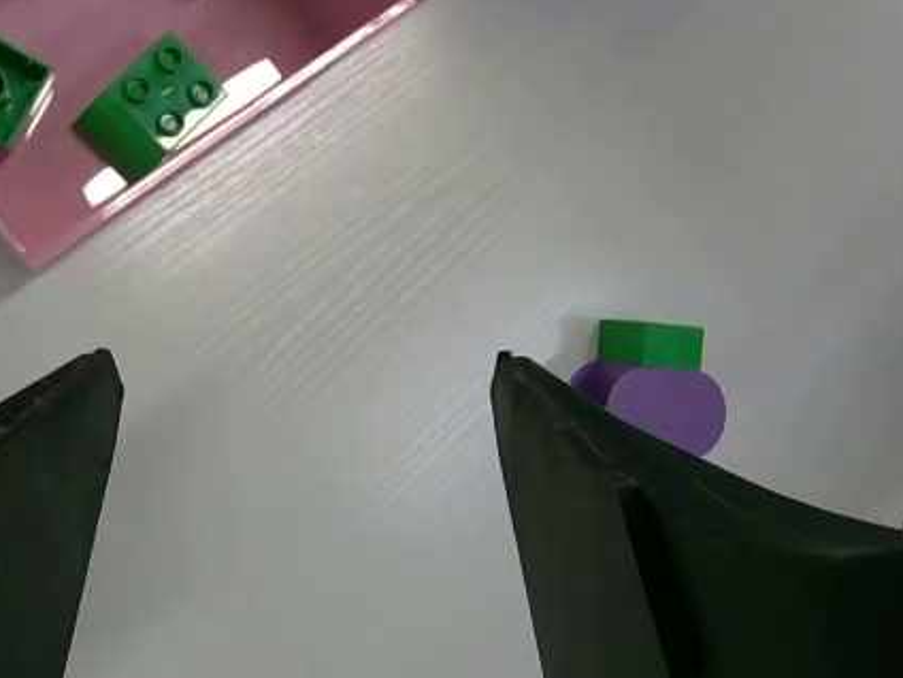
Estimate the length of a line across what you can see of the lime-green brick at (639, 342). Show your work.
Real size: about 4.3 cm
Endpoints: (600, 339), (702, 349)
Size in the image = sqrt((702 - 600)^2 + (349 - 339)^2) = 102 px
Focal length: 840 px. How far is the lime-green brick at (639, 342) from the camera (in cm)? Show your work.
Depth = focal length * real size / size in the image = 840 * 4.3 / 102 = 35.4 cm
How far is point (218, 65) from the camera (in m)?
0.324
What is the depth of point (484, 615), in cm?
35.9
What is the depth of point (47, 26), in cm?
30.4
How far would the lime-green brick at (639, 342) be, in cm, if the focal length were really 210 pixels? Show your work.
Depth = focal length * real size / size in the image = 210 * 4.3 / 102 = 8.9 cm
